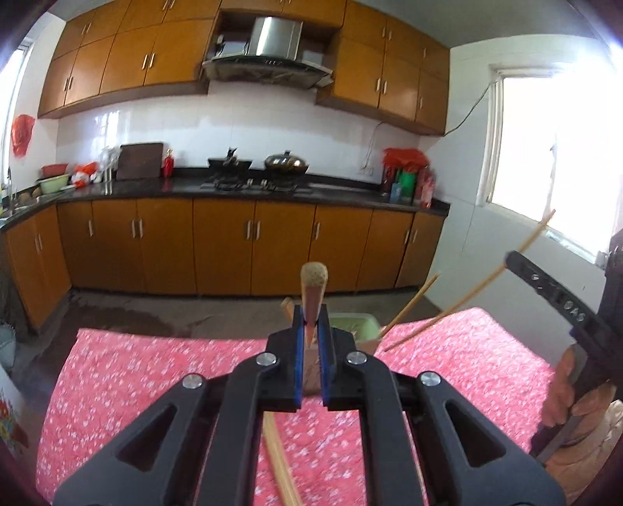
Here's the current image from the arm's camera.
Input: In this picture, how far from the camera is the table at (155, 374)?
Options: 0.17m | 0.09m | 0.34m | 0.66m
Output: 0.34m
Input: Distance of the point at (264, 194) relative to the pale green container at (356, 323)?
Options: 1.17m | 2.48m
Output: 1.17m
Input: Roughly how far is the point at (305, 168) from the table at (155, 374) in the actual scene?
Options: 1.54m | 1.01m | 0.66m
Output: 1.54m
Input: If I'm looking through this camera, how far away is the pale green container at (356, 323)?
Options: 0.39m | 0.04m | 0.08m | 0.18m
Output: 0.39m
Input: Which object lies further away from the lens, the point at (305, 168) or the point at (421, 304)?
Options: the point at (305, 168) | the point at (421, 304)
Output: the point at (421, 304)
